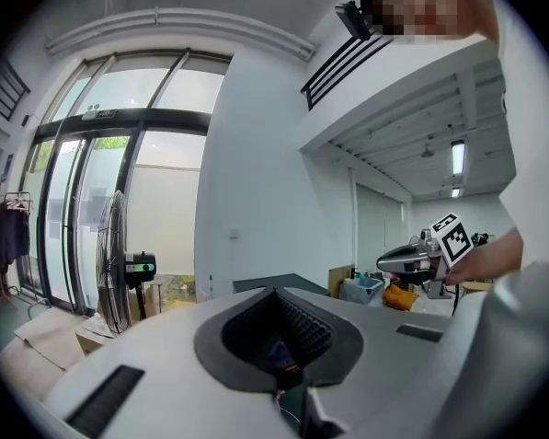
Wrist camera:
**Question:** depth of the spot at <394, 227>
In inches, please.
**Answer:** 122.4in

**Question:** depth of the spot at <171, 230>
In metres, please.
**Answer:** 1.255m

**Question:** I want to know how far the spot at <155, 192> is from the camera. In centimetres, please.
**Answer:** 121.2cm

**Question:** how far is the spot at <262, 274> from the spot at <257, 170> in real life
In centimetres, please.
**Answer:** 107.4cm

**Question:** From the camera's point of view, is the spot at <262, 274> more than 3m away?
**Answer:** no

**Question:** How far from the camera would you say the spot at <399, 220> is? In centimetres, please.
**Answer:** 335.6cm

